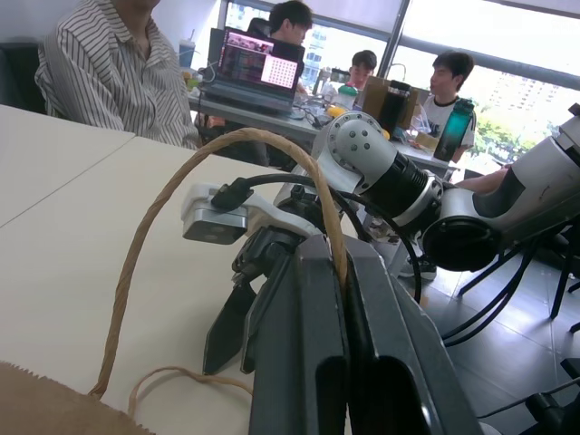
Operator: From this vantage point, how far off is pixel (16,213)?
[A] 63 centimetres [B] 40 centimetres
Robot: B
Operator: Range to pixel (402,196)?
[A] 35 centimetres [B] 18 centimetres
Robot: A
Operator: Find the distance between pixel (254,41) and the camera.
[A] 110 centimetres [B] 55 centimetres [C] 218 centimetres [D] 431 centimetres
Robot: A
Operator: What's the distance from my viewpoint to pixel (423,178)?
[A] 35 centimetres [B] 23 centimetres
Robot: A
